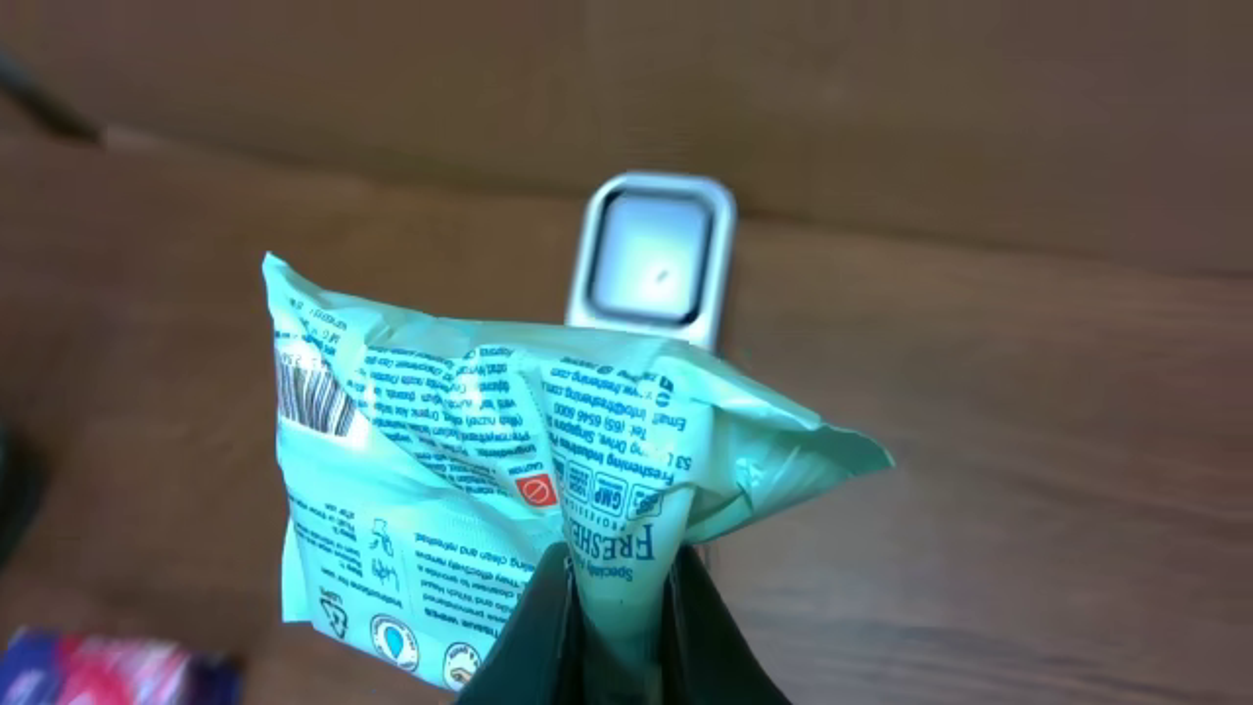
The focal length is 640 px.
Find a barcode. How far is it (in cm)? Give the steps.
Location: (316, 404)
Edge pixels: (303, 425), (320, 368)
Size in the image = √((320 − 303)² + (425 − 368)²) = 59 px
Real size ≈ 1.0 cm
Depth = focal length × real size ÷ size in the image = 640 × 1.0 ÷ 59 = 10.8 cm
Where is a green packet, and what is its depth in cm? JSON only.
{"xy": [490, 439], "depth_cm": 9.2}
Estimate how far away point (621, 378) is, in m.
0.081
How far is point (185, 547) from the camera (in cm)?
42.1
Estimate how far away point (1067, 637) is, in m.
0.323
